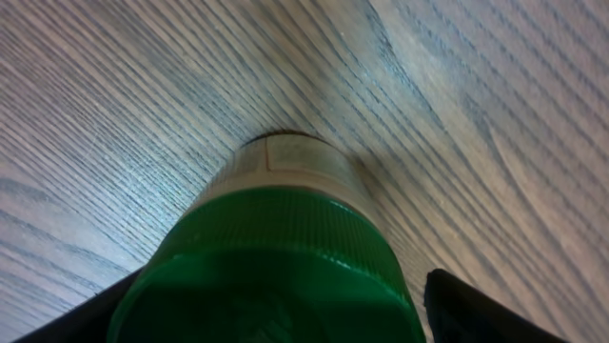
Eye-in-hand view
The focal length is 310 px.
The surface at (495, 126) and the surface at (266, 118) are 0.096 m apart.
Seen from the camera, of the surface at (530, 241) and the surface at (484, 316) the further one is the surface at (530, 241).
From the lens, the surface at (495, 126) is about 0.128 m away.
